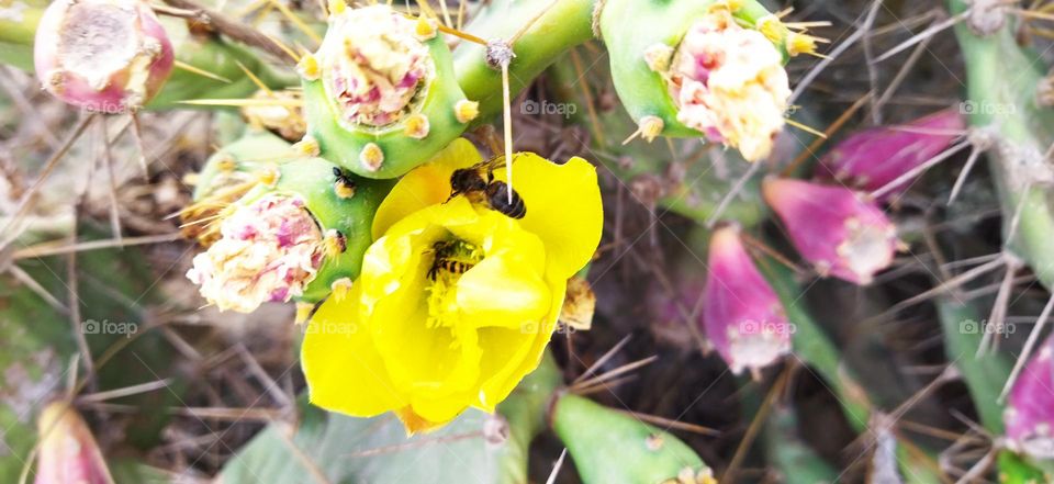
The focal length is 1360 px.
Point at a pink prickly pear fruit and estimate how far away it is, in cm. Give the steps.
Pixel: (742, 307)
Endpoints: (718, 228), (760, 368)
Apparent span = sqrt((760 - 718)^2 + (368 - 228)^2) = 146 px
Actual span: about 3.3 cm
Distance from the camera = focal length * actual span / apparent span = 1360 * 3.3 / 146 = 30.7 cm
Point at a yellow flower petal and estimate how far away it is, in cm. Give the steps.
Pixel: (523, 349)
Endpoints: (483, 394), (565, 280)
Apparent span = sqrt((565 - 483)^2 + (394 - 280)^2) = 140 px
Actual span: about 2.4 cm
Distance from the camera = focal length * actual span / apparent span = 1360 * 2.4 / 140 = 23.3 cm
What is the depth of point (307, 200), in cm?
22.9
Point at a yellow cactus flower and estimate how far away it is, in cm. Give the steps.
Pixel: (452, 293)
Endpoints: (329, 409), (589, 164)
Apparent span = sqrt((589 - 329)^2 + (409 - 164)^2) = 357 px
Actual span: about 6.1 cm
Distance from the camera = focal length * actual span / apparent span = 1360 * 6.1 / 357 = 23.2 cm
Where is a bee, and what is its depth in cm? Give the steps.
Pixel: (486, 188)
Endpoints: (453, 170), (526, 210)
Apparent span = sqrt((526 - 453)^2 + (210 - 170)^2) = 83 px
Actual span: about 1.4 cm
Distance from the camera = focal length * actual span / apparent span = 1360 * 1.4 / 83 = 22.9 cm
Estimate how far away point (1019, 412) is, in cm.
30.3
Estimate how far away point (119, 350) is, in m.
0.336
